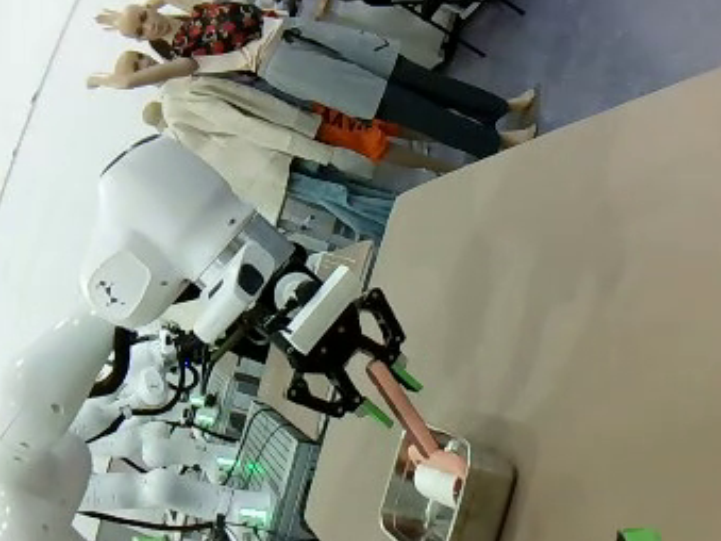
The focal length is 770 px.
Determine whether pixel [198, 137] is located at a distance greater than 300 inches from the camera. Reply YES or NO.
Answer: NO
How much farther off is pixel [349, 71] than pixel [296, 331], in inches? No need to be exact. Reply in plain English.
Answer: About 83 inches.
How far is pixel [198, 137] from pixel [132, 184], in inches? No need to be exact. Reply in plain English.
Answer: Estimated: 99 inches.
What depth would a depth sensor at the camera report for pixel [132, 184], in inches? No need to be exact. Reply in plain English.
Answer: Its depth is about 26 inches.
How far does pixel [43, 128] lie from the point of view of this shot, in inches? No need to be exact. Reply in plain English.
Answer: The camera is 190 inches from pixel [43, 128].
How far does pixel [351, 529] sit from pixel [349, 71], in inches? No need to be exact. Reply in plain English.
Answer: About 79 inches apart.
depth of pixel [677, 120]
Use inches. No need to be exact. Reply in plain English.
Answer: It's roughly 24 inches from the lens.
